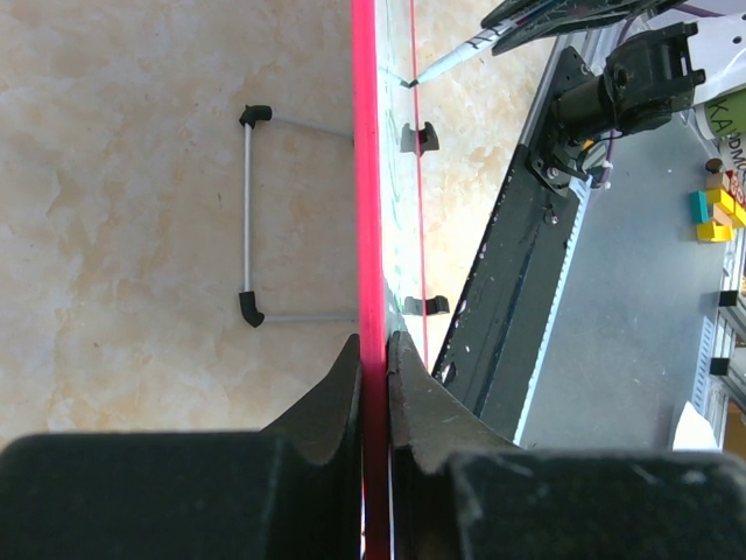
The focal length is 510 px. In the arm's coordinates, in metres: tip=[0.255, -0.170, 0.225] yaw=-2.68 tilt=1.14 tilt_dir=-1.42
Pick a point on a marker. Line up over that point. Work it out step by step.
Marker: at (481, 41)
Spot straight below the gripper: (195, 356)
Offset right in the picture ≈ 0.118 m
Offset up in the picture ≈ 0.187 m
Picture right, in the arm's axes = (cos(yaw), sin(yaw)) = (cos(-2.68), sin(-2.68)) = (-0.895, -0.445)
Picture up, in the arm's axes = (-sin(yaw), cos(yaw)) = (0.445, -0.895)
Move = offset right × picture right + offset up × picture up = 0.118 × (-0.895, -0.445) + 0.187 × (0.445, -0.895) = (-0.022, -0.220) m
Target = tip + move = (0.255, -0.170) + (-0.022, -0.220) = (0.233, -0.390) m
Length of the move = √((-0.022)² + (-0.220)²) = 0.221 m
Lined up before moving (within 0.02 m)? 0.221 ≥ 0.02, so no
